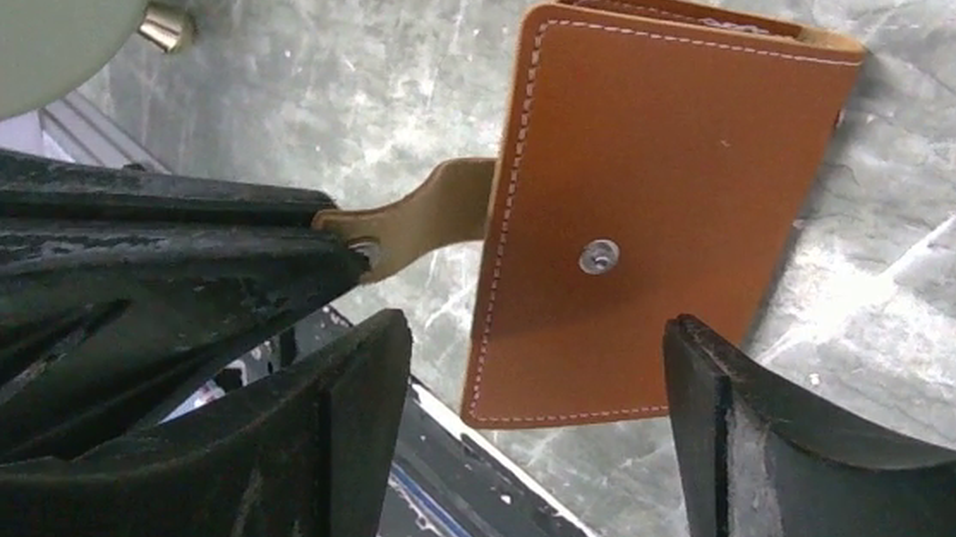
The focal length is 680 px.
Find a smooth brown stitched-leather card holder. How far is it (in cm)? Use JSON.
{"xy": [670, 122], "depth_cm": 13.7}
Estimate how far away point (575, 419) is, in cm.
18.1
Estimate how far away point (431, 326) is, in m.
0.292
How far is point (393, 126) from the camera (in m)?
0.270
